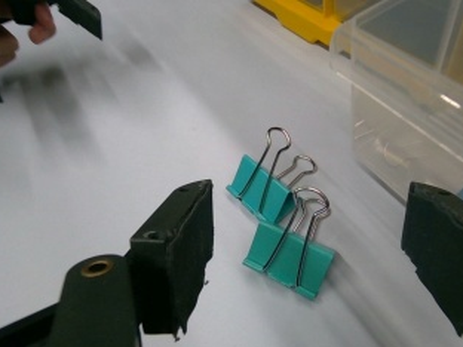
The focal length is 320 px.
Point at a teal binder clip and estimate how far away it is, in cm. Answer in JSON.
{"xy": [285, 255], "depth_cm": 16.7}
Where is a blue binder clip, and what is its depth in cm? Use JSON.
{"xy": [258, 189], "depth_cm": 19.4}
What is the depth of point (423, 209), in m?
0.090
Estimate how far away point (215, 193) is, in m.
0.216
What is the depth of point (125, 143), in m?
0.257
